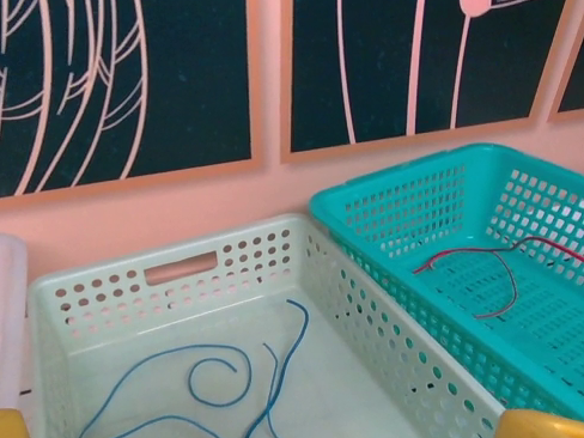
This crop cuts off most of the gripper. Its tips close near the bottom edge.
- distance from camera to the pale green basket at pixel <174, 266> (centimetres): 42.6
- gripper lateral delta to the pale green basket at pixel <174, 266> (centimetres): left by 7.5
